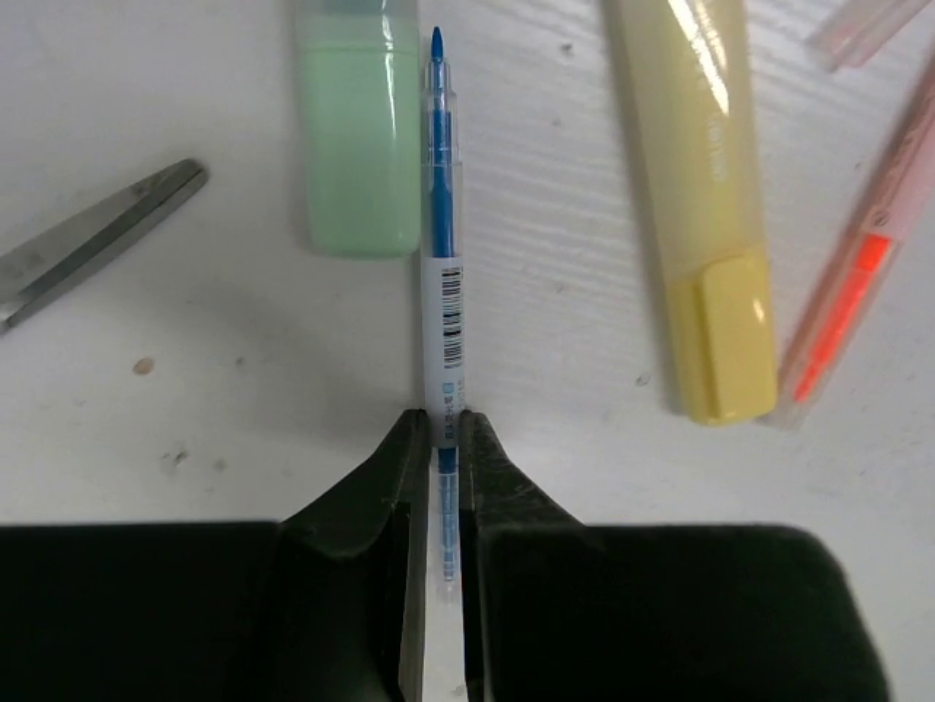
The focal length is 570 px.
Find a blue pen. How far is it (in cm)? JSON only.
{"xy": [443, 274], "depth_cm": 13.0}
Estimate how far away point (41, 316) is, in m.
0.138
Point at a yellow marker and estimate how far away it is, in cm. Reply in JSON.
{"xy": [682, 54], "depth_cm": 11.5}
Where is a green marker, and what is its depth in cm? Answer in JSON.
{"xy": [358, 44], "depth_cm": 11.6}
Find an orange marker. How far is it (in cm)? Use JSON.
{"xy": [900, 190], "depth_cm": 13.2}
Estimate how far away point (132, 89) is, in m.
0.121
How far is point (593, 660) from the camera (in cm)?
3.0
